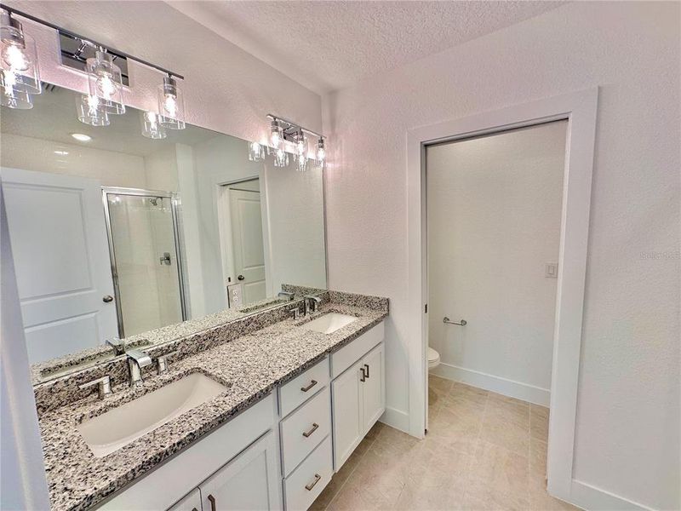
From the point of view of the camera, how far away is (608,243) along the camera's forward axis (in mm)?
1302

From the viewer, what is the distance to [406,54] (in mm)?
1629

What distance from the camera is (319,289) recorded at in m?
2.18

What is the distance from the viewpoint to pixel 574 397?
56.5 inches

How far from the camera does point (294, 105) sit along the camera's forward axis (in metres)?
1.90

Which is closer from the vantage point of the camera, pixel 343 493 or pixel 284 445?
pixel 284 445

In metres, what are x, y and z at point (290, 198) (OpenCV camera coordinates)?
(-0.36, -0.41, 2.02)

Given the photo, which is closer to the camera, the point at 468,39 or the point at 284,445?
the point at 284,445

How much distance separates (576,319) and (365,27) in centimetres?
180

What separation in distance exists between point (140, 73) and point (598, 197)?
2.11 meters

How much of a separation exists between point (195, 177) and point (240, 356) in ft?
3.04

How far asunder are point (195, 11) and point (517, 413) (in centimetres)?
322

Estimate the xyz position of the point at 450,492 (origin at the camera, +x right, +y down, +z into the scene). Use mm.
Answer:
(609, 1309, 1553)

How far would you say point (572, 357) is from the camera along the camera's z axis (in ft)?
4.65

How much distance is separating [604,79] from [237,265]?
2.05 metres

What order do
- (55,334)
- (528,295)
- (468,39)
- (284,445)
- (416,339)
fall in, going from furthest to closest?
(528,295), (416,339), (468,39), (284,445), (55,334)

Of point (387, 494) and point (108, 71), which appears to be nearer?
point (108, 71)

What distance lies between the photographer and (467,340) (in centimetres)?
254

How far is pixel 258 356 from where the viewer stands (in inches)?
52.9

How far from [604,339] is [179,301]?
2075 millimetres

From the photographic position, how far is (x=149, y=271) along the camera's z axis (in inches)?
50.4

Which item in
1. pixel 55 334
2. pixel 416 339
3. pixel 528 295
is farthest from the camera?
pixel 528 295

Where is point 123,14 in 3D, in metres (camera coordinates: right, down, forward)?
(-0.87, -0.97, 1.13)
